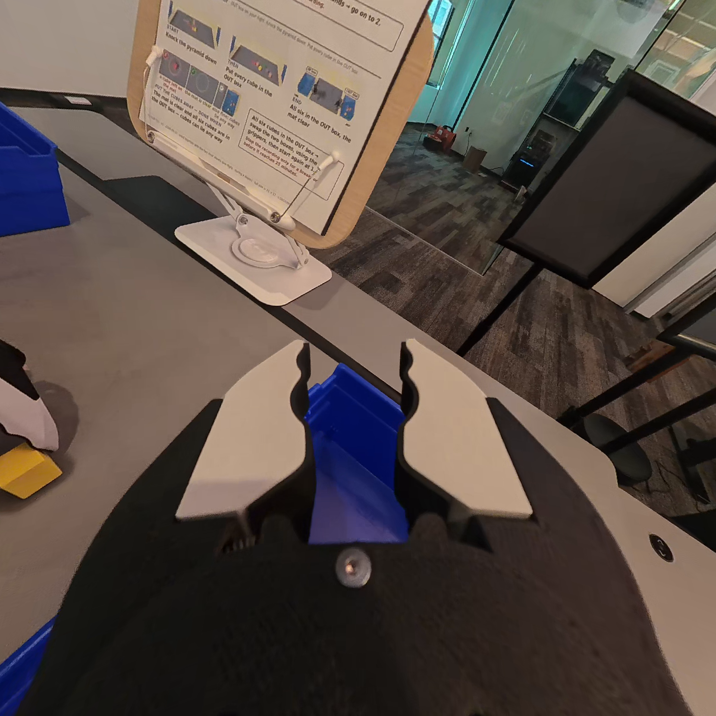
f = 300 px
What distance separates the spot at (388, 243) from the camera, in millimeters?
2420 millimetres
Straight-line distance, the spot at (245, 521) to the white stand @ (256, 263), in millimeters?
481 millimetres
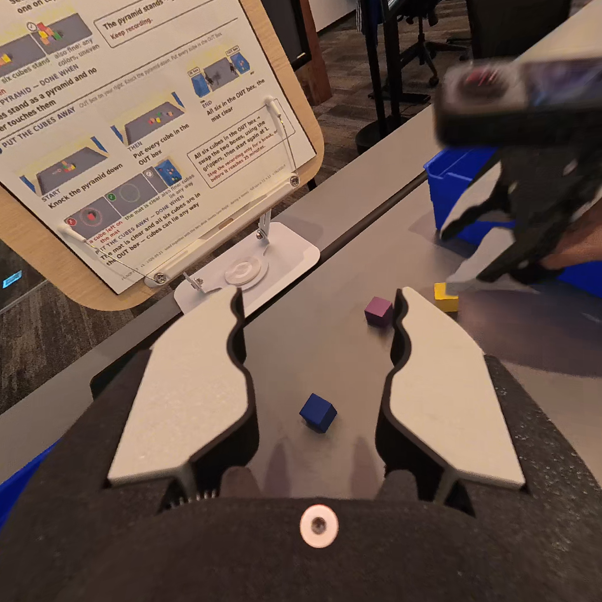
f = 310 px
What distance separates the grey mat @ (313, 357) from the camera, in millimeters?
382 millimetres
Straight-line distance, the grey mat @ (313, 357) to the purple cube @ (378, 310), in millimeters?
98 millimetres
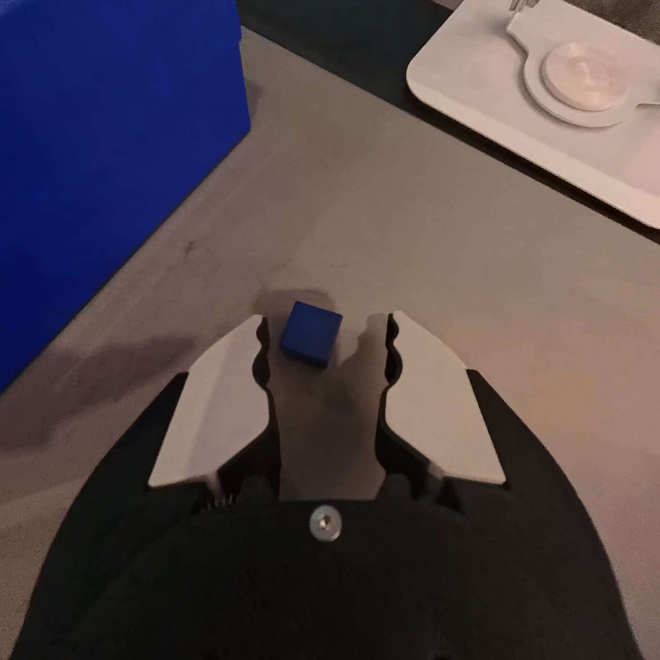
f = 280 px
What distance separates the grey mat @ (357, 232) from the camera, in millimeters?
177 millimetres
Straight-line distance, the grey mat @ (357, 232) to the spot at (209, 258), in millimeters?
93 millimetres
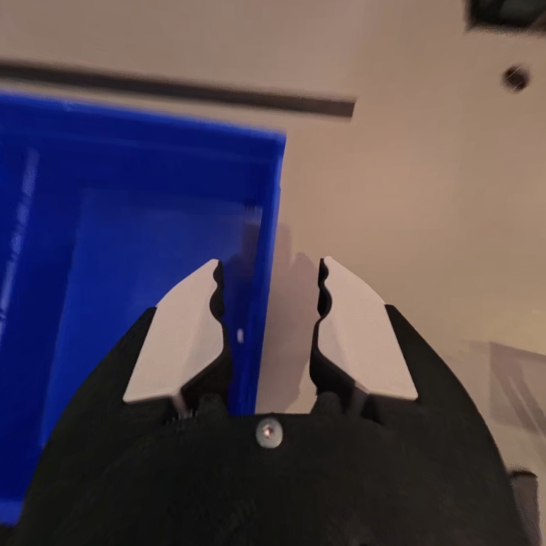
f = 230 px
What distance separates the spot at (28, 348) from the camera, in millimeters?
199 millimetres
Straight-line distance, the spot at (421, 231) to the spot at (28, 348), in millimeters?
394 millimetres
